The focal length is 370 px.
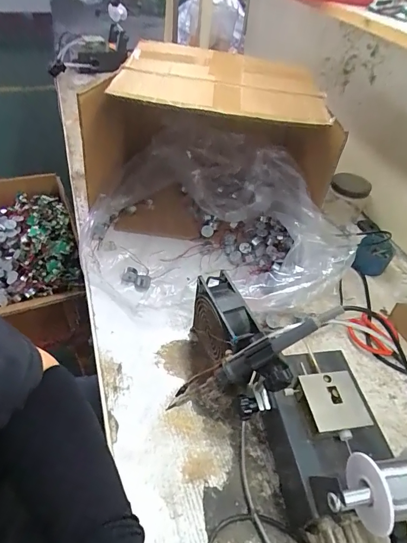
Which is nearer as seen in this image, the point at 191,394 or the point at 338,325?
the point at 191,394

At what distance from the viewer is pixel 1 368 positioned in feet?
1.007

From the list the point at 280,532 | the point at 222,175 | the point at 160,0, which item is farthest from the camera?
the point at 160,0

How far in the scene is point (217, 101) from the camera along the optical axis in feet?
2.341

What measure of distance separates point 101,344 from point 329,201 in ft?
1.927

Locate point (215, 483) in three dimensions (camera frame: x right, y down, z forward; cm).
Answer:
(1.4, 24.5, 42.5)

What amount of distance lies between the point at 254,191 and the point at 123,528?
61.6 centimetres

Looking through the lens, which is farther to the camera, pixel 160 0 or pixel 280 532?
pixel 160 0

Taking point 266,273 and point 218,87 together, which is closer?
point 266,273

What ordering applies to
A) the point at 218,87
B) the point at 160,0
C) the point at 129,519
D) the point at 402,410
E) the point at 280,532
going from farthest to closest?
the point at 160,0
the point at 218,87
the point at 402,410
the point at 280,532
the point at 129,519

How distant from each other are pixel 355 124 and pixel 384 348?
20.84 inches

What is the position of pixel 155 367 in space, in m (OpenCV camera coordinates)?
(-0.069, 0.137, 0.524)

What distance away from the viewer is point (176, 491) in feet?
1.362

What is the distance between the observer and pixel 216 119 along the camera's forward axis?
731 millimetres

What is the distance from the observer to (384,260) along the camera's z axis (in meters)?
0.682

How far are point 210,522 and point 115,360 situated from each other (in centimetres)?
23.3

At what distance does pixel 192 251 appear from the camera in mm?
685

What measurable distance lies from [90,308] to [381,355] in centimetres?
46.2

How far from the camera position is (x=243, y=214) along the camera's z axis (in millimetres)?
698

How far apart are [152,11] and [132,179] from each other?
142.0 cm

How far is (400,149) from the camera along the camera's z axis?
80.5 cm

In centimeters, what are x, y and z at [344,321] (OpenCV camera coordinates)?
(23.2, 8.2, 60.4)

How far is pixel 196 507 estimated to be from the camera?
1.332 feet
